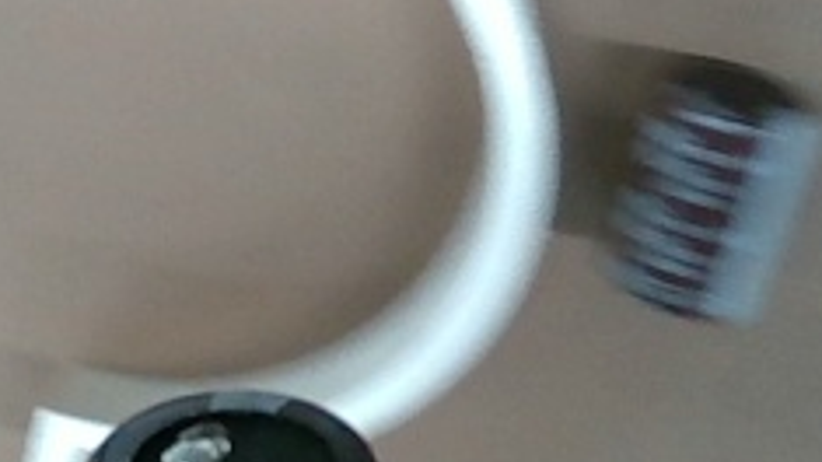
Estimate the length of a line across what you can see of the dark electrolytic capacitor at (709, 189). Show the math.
Real size ≈ 5.2 cm
Opposite edges: (665, 310), (753, 70)
Size in the image = √((753 - 665)² + (310 - 70)²) = 256 px
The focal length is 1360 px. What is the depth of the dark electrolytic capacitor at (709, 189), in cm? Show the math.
Distance from the camera = focal length · real size / size in the image = 1360 · 5.2 / 256 = 27.6 cm
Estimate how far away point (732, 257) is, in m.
0.271
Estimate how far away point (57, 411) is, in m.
0.316
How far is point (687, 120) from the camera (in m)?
0.259
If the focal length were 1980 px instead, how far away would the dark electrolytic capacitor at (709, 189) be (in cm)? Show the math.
Distance from the camera = focal length · real size / size in the image = 1980 · 5.2 / 256 = 40.2 cm
